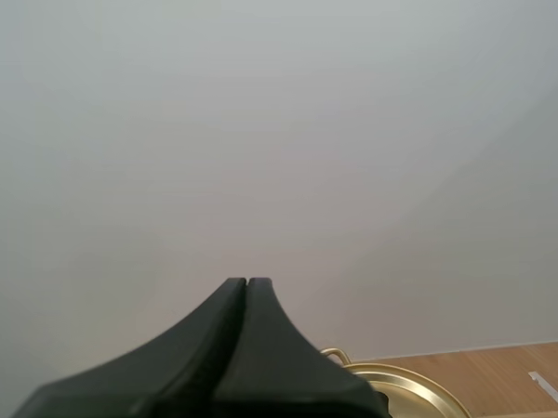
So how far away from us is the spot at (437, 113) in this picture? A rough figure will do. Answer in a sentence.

The spot at (437, 113) lies at roughly 18 in from the camera.

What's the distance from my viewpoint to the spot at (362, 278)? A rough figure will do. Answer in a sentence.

The distance from the camera to the spot at (362, 278) comes out to 20 in.

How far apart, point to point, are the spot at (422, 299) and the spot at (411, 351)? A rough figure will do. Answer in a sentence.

Taking depth into account, the spot at (422, 299) and the spot at (411, 351) are 3 in apart.

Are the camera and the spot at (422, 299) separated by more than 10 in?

yes

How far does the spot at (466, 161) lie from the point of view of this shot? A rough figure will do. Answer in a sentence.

The distance between the lens and the spot at (466, 161) is 19 in.

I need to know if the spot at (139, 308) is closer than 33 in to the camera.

yes

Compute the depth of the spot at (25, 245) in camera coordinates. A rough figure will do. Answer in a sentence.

From where the picture was taken, the spot at (25, 245) is about 20 in away.

